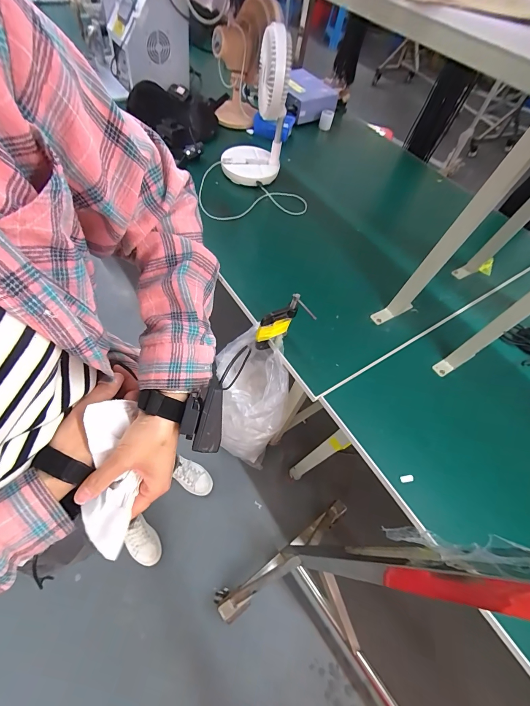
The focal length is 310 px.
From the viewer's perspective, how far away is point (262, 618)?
3.642 feet

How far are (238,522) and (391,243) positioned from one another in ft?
3.793

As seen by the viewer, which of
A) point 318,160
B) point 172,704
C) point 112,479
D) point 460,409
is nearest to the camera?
point 112,479

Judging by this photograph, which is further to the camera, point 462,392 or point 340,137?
point 340,137

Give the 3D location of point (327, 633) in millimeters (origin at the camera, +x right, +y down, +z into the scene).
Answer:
(208, 974, 1084)

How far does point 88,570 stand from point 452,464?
4.419 feet

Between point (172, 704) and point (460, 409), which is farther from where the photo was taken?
point (172, 704)

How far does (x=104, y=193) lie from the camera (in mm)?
243

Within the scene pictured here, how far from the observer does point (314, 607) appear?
43.83 inches

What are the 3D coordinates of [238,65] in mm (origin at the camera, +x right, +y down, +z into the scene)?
(-103, -1032, 1138)

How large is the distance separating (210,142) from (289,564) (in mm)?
1384

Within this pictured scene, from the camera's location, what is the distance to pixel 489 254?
0.974 metres

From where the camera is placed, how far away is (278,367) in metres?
0.723

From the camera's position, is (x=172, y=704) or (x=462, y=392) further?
(x=172, y=704)

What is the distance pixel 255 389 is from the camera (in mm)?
890

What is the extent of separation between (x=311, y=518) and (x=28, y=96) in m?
1.305

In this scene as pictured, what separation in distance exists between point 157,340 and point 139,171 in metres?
0.151

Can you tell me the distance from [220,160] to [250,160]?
3.98 inches

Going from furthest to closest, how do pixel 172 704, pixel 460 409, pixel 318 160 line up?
pixel 318 160, pixel 172 704, pixel 460 409

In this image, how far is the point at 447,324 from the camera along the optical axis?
2.757 feet

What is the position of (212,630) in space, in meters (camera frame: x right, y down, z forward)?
(-0.199, 1.014, 1.102)

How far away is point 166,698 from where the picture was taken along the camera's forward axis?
981mm

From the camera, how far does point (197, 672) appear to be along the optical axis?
3.380 ft
